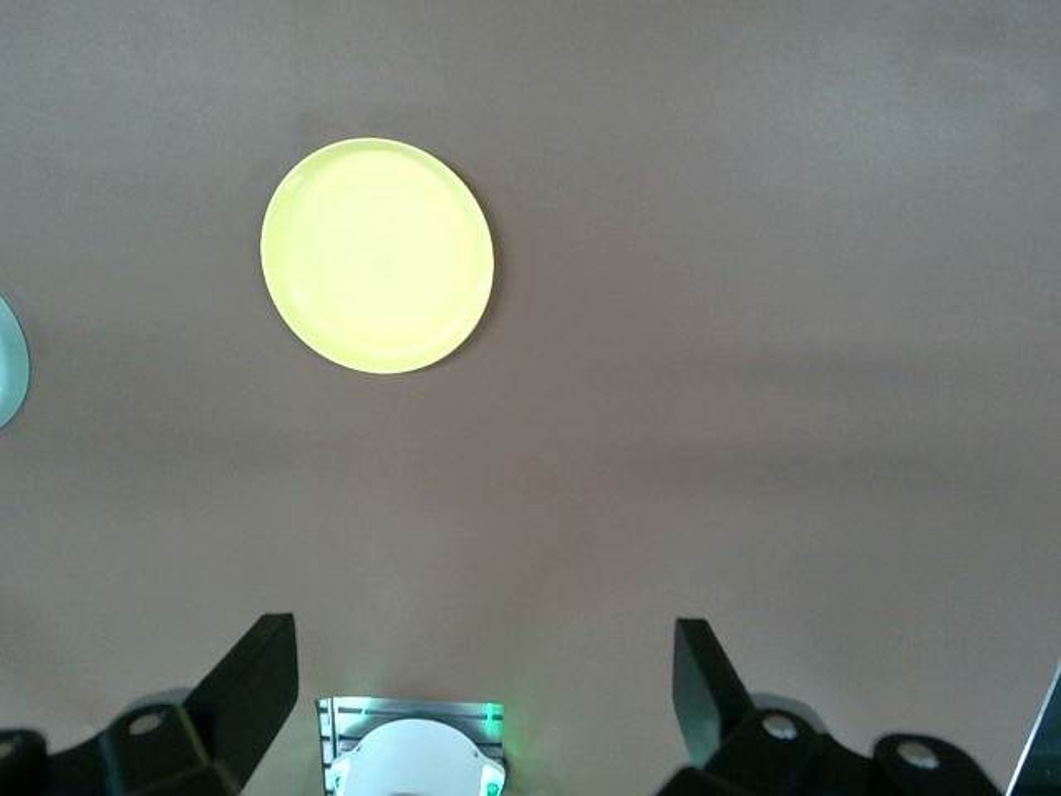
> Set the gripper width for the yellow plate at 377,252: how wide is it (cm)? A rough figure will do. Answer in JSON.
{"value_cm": 19}
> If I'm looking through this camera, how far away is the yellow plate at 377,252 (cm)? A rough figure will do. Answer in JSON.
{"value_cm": 52}
